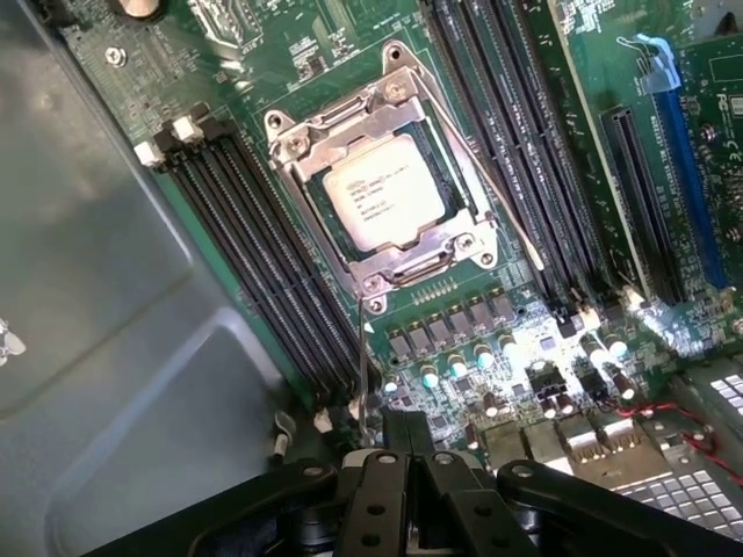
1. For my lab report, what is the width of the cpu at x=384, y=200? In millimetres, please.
43
